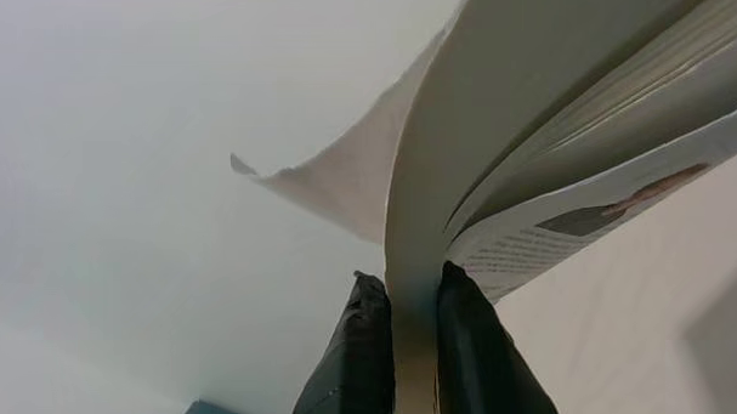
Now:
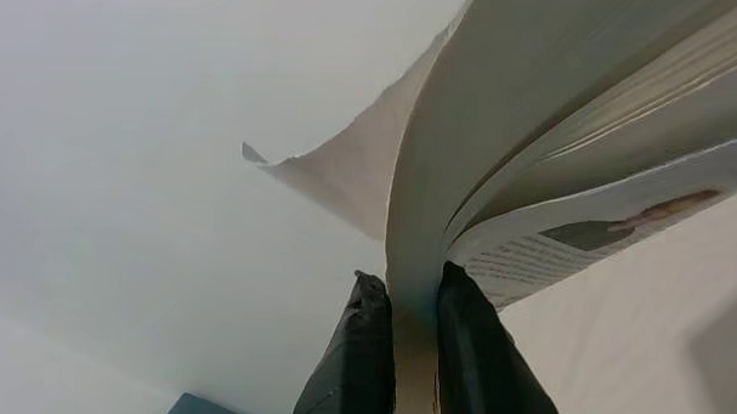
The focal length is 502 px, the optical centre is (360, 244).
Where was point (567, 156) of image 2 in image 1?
moved
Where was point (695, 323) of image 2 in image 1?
[690, 304]
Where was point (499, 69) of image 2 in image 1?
moved
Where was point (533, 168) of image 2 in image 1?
on the gripper
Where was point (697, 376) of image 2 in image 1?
[693, 360]
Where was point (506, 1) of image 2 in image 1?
on the gripper
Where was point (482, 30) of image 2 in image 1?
on the gripper
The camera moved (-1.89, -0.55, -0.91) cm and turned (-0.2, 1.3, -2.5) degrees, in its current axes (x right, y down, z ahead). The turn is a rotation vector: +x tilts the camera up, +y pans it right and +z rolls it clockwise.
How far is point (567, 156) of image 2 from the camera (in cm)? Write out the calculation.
Same point in image 1: it moved, so can't triangulate
Estimated depth ≈ 9.2 cm
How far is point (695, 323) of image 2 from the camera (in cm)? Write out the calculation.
Same point in image 1: (690, 304)
Lens distortion: small
With the camera's turn undone = (690, 304) rotated by (0.2, -1.3, 2.5) degrees = (671, 315)
Parallax in x = 671 - 695 = -24 px
Pixels from centre = 671 - 360 = 311 px
Depth = (focal length × move right - pixels from centre × move ahead) / parallax = (502 × (-1.89) - 311 × (-0.91)) / (-24) = (-948.78 - (-283.01)) / (-24) = -665.77 / (-24) = 27.7 cm
